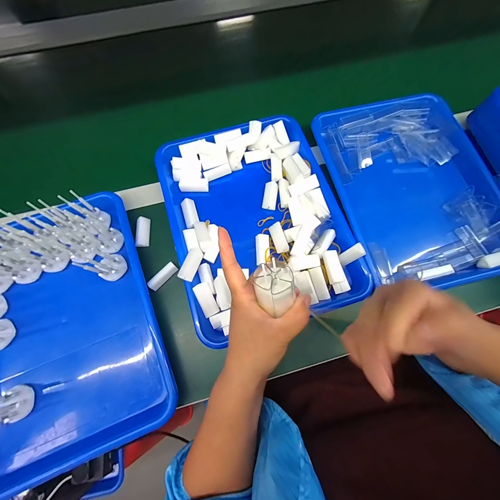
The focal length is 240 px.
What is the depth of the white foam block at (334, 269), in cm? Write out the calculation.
Opposite edges: (328, 250), (338, 283)
Actual size ≈ 4.9 cm
Apparent size = √((338 − 328)² + (283 − 250)²) = 34 px
Depth = focal length × actual size / apparent size = 240 × 4.9 / 34 = 34.6 cm
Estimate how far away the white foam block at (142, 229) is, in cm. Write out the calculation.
Opposite edges: (143, 216), (142, 247)
Actual size ≈ 4.8 cm
Apparent size = √((143 − 142)² + (247 − 216)²) = 31 px
Depth = focal length × actual size / apparent size = 240 × 4.8 / 31 = 37.2 cm
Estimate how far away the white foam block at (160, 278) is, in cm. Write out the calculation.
Opposite edges: (149, 288), (174, 264)
Actual size ≈ 5.1 cm
Apparent size = √((174 − 149)² + (288 − 264)²) = 35 px
Depth = focal length × actual size / apparent size = 240 × 5.1 / 35 = 35.0 cm
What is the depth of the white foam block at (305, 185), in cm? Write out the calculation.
Opposite edges: (289, 192), (318, 179)
Actual size ≈ 4.9 cm
Apparent size = √((318 − 289)² + (192 − 179)²) = 32 px
Depth = focal length × actual size / apparent size = 240 × 4.9 / 32 = 36.8 cm
